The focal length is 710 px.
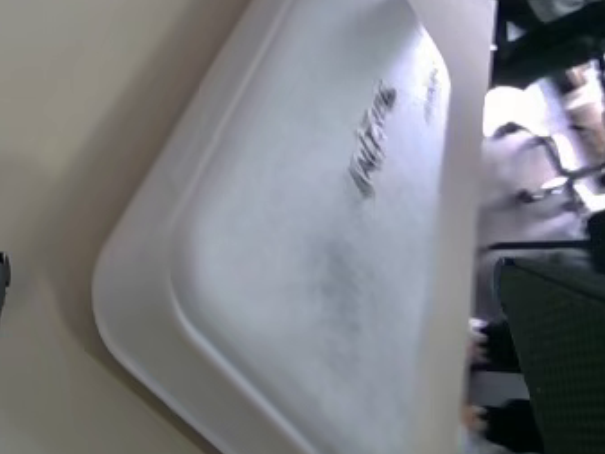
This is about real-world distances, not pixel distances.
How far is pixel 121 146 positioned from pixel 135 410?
0.06 meters

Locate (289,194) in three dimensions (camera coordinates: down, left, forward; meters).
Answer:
(-0.007, 0.003, 0.150)

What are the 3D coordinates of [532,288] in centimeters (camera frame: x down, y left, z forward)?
(0.8, -3.0, 9.9)

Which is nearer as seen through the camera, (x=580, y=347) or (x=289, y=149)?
(x=580, y=347)

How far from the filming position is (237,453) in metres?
0.14

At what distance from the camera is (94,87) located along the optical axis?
0.495 ft

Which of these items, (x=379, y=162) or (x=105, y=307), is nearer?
(x=105, y=307)

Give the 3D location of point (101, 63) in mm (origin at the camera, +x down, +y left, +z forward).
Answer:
(-37, 45, 155)

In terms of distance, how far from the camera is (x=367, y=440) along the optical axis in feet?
0.48

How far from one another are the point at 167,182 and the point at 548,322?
0.07 meters

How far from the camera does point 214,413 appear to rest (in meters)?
0.13

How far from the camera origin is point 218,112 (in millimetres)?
146

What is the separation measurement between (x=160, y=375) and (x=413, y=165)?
0.11m

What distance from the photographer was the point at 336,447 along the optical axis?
140 mm

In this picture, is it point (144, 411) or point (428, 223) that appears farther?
point (428, 223)

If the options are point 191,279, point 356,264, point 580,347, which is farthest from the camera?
point 356,264

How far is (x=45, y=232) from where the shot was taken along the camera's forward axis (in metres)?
0.13

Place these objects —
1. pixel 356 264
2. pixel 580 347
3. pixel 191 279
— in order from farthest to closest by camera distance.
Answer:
1. pixel 356 264
2. pixel 191 279
3. pixel 580 347

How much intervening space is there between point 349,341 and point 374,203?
44mm

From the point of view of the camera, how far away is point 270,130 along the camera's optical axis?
15.1 cm

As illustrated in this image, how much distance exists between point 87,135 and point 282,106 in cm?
4.3

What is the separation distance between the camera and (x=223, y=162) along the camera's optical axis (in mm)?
134
